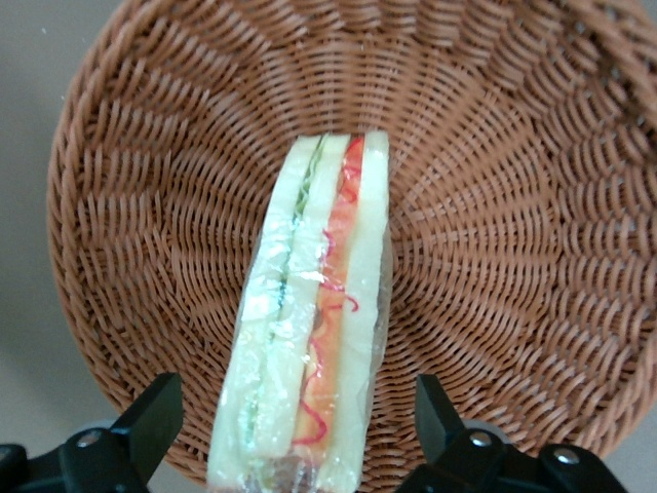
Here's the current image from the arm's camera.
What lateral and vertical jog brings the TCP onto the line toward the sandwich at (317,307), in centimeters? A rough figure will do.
Right 1 centimetre, then up 4 centimetres
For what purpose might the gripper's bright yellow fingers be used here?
The gripper's fingers are black, not yellow.
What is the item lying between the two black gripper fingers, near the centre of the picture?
A wrapped sandwich
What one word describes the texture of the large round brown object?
Woven
